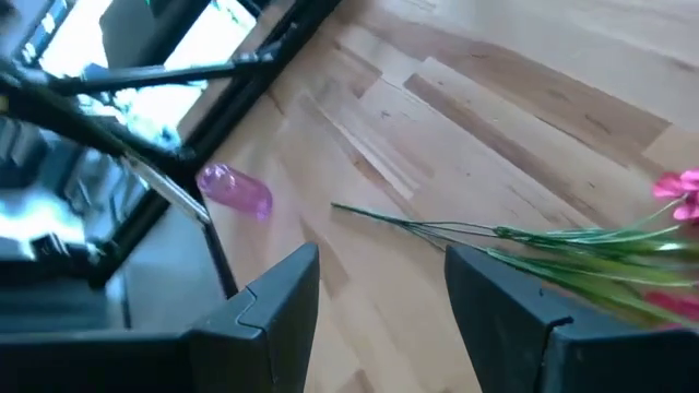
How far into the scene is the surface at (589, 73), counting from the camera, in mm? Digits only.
297
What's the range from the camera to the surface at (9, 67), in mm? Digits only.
402
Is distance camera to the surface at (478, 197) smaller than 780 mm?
yes
